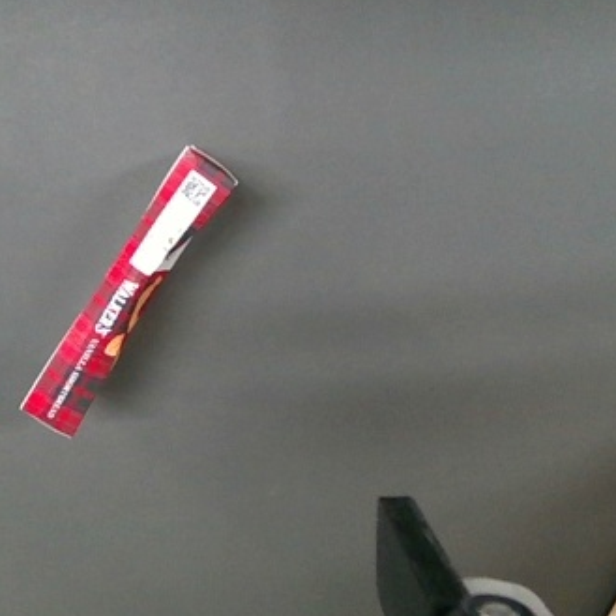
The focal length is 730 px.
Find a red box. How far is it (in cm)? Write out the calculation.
Pixel: (130, 291)
Opposite edges: (42, 424), (215, 159)
Size in the image = √((215 − 42)² + (424 − 159)²) = 316 px
Physical size ≈ 22.5 cm
Depth = focal length × physical size ÷ size in the image = 730 × 22.5 ÷ 316 = 52.0 cm
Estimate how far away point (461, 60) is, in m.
0.54
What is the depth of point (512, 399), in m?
0.58
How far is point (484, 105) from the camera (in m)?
0.54
